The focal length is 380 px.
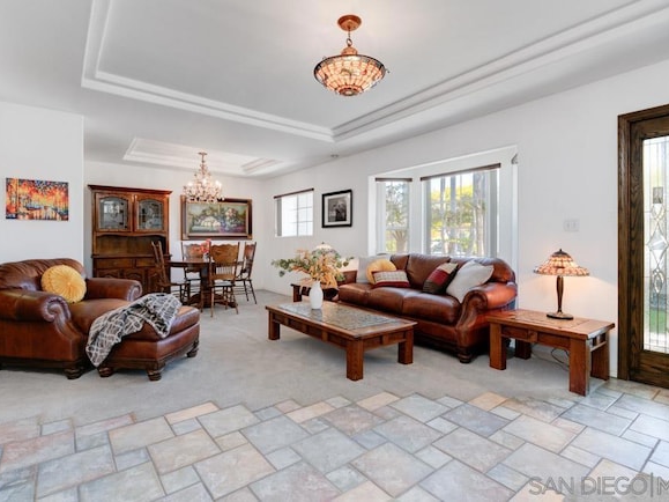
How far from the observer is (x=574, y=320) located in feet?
10.1

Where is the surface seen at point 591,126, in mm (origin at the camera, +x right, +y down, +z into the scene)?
(2202, -1066, 3263)

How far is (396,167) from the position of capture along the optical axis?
5.25 metres

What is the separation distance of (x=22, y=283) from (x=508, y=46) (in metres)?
4.43

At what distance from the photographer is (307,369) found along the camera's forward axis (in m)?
3.26

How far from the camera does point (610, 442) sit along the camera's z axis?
6.83 feet

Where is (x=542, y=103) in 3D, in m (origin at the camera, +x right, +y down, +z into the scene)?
(1.97, -1.39, 3.60)

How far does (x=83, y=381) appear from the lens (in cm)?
301

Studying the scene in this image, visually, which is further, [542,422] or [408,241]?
[408,241]

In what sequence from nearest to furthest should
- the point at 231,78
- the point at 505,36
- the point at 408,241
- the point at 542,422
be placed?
1. the point at 542,422
2. the point at 505,36
3. the point at 231,78
4. the point at 408,241

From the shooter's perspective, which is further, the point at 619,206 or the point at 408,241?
the point at 408,241

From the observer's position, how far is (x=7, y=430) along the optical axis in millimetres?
2235

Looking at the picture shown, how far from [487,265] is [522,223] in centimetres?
56

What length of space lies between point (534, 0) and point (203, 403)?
11.0ft

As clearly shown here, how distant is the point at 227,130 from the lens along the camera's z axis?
4.74 m

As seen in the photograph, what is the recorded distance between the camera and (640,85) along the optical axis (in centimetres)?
298

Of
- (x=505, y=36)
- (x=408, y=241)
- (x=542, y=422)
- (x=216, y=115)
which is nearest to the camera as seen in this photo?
(x=542, y=422)

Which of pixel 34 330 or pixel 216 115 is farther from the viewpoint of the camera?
pixel 216 115

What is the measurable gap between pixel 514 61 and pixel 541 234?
61.5 inches

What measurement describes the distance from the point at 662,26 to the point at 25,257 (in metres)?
5.58

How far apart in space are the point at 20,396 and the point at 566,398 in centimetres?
384

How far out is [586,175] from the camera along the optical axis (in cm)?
330

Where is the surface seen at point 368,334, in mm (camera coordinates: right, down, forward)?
(266, 662, 3030)
